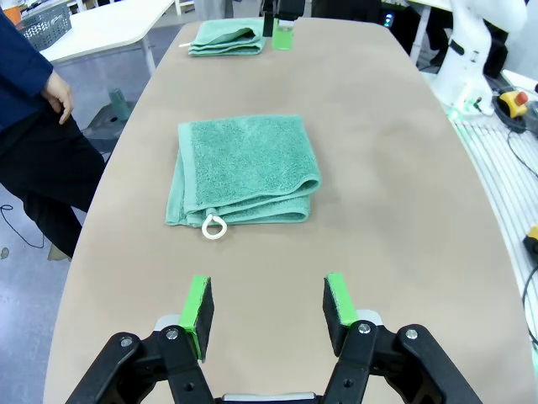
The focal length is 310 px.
Query: Would pulling the basket located at x=44, y=27 to the right bring it closer to the centre of the photo?
Result: yes
Query: If the basket located at x=44, y=27 were slid straight up to the top edge of the photo, would it still be in the left half?
Result: yes
